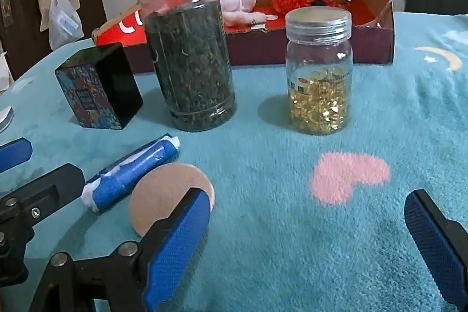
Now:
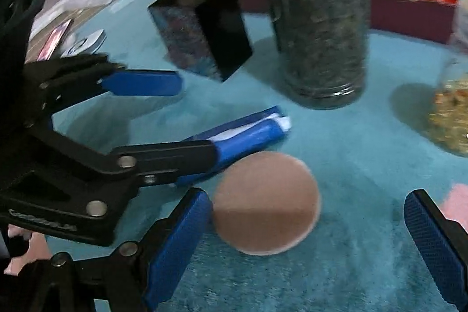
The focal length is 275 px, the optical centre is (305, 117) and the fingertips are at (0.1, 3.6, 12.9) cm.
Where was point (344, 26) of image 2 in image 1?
[207, 56]
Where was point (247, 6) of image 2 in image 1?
[136, 68]
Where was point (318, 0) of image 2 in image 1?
[184, 38]
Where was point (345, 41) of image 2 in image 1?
[209, 68]
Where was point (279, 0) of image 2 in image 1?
[157, 45]
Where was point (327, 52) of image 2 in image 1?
[197, 79]
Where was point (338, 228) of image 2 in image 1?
[233, 208]
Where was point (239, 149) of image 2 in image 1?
[143, 169]
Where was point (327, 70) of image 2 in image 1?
[201, 95]
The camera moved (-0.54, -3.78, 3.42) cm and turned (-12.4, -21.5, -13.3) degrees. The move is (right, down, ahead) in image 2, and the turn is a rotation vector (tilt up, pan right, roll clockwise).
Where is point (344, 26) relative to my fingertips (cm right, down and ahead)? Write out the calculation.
Match in image 1: (207, 56)
Lens distortion: small
Corrected for the turn = (207, 56) rotated by (12.4, 21.5, 13.3) degrees = (334, -16)
Shift in y = -16 - 26 = -42 px
Pixels from centre = -16 - 117 = -133 px
Depth = (focal length · move down - pixels from centre · move ahead) / shift = (275 · (-3.78) - (-133) · 3.42) / (-42) = (-1039.5 - (-454.86)) / (-42) = -584.64 / (-42) = 13.9 cm
Right of the camera ≈ 2.1 cm
Down from the camera ≈ -4.8 cm
From the fingertips = (right, down, depth) - fingertips = (2.1, -4.8, 13.9) - (0.1, 3.6, 12.9) = (2.0, -8.4, 1.0) cm
Between the fingers? no
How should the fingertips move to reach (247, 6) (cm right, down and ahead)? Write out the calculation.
Match in image 1: (136, 68)
Lens distortion: too large to triangulate
Depth ≈ 27.5 cm
Right of the camera ≈ -6.2 cm
Down from the camera ≈ -12.0 cm
From the fingertips = (right, down, depth) - fingertips = (-6.2, -12.0, 27.5) - (0.1, 3.6, 12.9) = (-6.3, -15.6, 14.6) cm
Between the fingers? no
